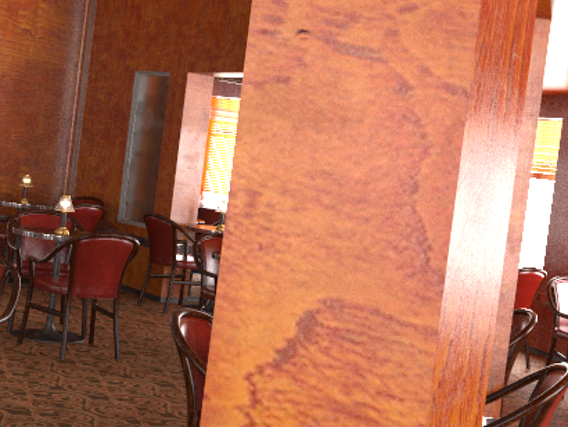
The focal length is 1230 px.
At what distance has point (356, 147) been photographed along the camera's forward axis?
53.4 inches

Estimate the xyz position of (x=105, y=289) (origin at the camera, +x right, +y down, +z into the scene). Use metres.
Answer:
(-1.12, 0.48, 7.82)

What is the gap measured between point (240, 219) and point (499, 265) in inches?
15.6

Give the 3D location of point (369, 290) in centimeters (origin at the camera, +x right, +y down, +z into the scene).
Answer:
(9, 8, 135)

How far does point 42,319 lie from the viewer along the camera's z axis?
919cm

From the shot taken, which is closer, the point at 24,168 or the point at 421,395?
the point at 421,395

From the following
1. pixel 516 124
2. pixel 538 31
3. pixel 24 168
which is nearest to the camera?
pixel 516 124

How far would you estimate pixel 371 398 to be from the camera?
1.35 m

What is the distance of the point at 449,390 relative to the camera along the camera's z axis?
1.42 metres

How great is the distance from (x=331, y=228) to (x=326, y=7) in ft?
0.81

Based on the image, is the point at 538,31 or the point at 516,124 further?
the point at 538,31

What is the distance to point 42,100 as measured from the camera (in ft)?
39.9

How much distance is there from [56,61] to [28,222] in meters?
3.63

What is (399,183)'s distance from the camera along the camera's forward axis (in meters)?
1.34

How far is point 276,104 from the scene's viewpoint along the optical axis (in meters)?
1.39

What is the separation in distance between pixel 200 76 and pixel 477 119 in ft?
31.9

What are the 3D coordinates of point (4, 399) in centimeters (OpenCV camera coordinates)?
(-143, 96, 639)

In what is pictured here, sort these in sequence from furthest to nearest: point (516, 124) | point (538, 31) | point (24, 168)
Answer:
point (24, 168) > point (538, 31) > point (516, 124)

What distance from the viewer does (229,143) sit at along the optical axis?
11.4 metres

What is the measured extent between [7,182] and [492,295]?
10.8 meters

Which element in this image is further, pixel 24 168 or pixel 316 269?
pixel 24 168

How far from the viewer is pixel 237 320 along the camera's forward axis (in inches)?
55.4

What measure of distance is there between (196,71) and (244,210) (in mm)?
9464
